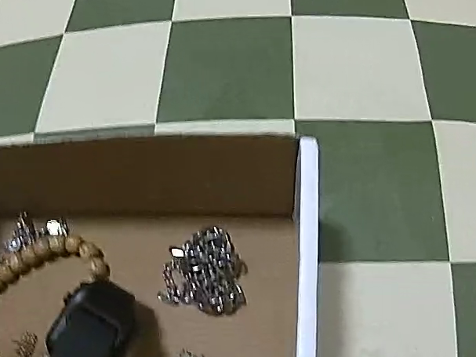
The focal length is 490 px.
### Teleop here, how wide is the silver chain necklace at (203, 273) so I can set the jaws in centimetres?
3.9 centimeters

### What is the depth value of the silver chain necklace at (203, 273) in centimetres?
22.3 centimeters

